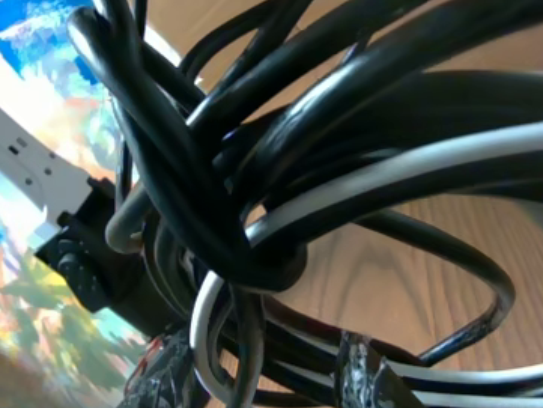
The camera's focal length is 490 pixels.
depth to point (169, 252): 10.4 centimetres
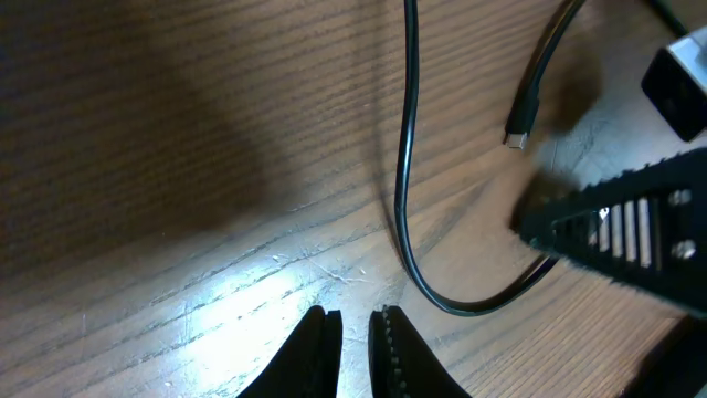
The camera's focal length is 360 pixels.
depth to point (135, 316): 11.9 centimetres
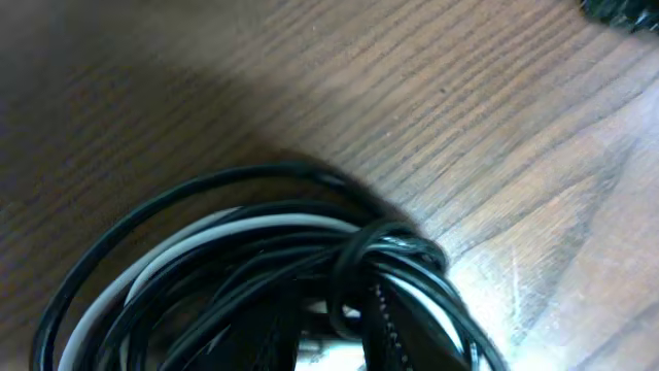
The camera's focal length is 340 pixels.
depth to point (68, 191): 9.6 centimetres
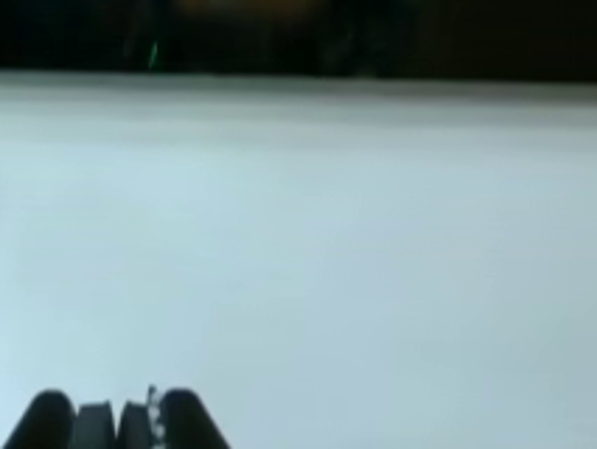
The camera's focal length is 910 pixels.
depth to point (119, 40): 66.8 centimetres
